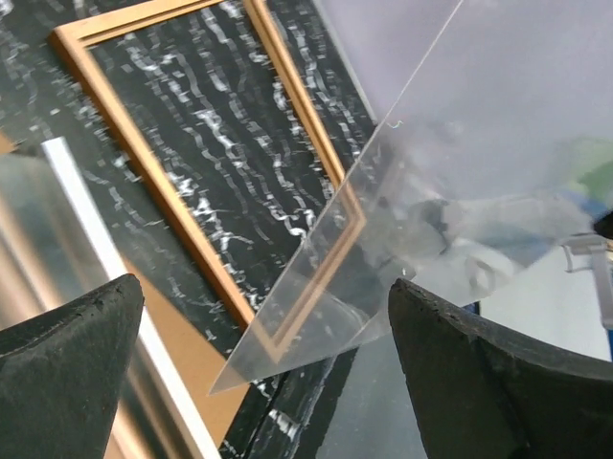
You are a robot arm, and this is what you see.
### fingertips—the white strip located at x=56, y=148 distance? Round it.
12 inches

